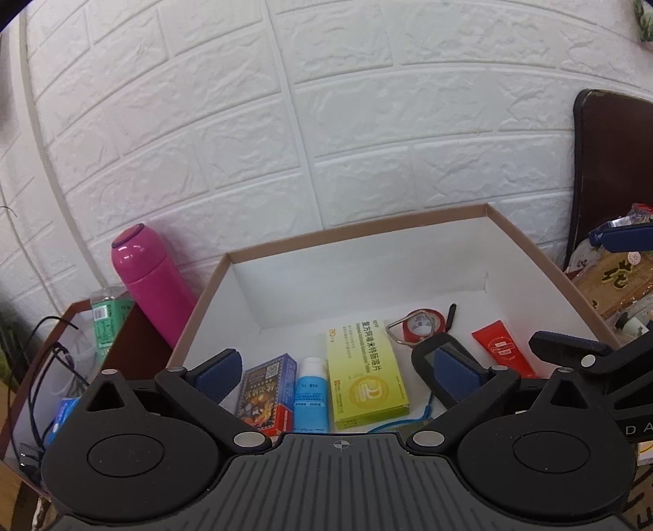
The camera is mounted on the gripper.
Question: am i right that the surface at [192, 258] is further from camera than the surface at [483, 128]
Answer: yes

Question: am i right that the surface at [466, 322] is further from camera than the surface at [282, 121]
Answer: yes

Question: am i right that the surface at [181, 278] is further from camera than the surface at [152, 83]
Answer: yes

Question: What's the length of the vector from the surface at [483, 128] to the surface at [411, 86] in millimetres? Tell me briefly.
Answer: Between the surface at [483, 128] and the surface at [411, 86], the distance is 86 mm.

Question: Guess how far the surface at [411, 86] is from the lens. (Unit: millimetres) Tell me briefly.
Answer: The distance from the camera to the surface at [411, 86] is 238 mm.

